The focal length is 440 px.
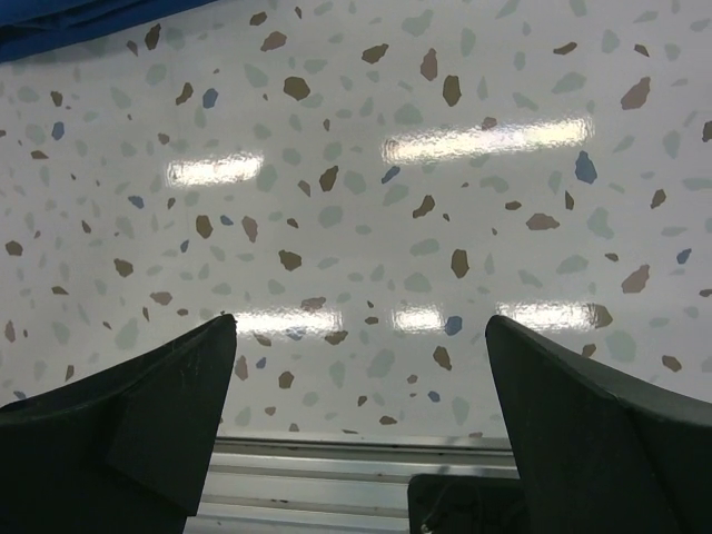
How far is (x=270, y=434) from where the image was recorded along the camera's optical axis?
362 millimetres

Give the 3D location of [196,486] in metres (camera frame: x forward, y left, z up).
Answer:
(0.114, 0.044, -0.056)

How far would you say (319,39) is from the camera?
31.1cm

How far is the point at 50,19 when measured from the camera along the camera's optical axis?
0.317 metres

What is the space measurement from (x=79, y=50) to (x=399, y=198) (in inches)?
11.45

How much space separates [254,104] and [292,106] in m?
0.030

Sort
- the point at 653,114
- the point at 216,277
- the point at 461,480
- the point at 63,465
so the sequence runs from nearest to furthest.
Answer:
the point at 63,465
the point at 653,114
the point at 461,480
the point at 216,277

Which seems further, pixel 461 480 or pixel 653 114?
pixel 461 480

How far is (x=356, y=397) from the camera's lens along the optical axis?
34.2cm

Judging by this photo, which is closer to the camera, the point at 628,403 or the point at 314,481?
the point at 628,403

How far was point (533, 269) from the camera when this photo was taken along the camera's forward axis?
30.1 cm

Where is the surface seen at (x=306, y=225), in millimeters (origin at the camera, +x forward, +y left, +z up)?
(331, 44, 37)

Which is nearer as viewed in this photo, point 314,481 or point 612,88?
point 612,88

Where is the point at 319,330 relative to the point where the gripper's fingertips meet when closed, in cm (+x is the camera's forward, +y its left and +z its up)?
(19.1, 3.4, -2.6)

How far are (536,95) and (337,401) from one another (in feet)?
0.862

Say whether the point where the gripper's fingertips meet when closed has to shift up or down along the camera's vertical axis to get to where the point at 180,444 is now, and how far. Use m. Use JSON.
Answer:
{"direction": "down", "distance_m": 0.023}

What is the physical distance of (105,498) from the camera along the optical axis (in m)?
0.075

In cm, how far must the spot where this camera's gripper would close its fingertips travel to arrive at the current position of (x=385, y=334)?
18.3

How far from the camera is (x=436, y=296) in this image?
31.8 cm

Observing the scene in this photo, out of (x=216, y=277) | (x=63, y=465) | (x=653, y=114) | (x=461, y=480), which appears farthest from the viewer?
(x=216, y=277)

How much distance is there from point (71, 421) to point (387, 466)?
1.022 feet

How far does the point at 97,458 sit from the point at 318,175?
0.894ft

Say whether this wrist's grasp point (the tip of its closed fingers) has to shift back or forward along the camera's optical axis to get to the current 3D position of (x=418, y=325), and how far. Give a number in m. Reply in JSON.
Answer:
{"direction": "forward", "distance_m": 0.174}

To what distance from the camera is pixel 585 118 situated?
0.921ft

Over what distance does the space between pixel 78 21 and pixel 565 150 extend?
0.365m

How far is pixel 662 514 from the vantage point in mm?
66

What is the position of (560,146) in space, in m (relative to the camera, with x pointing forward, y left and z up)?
(0.286, -0.129, 0.084)
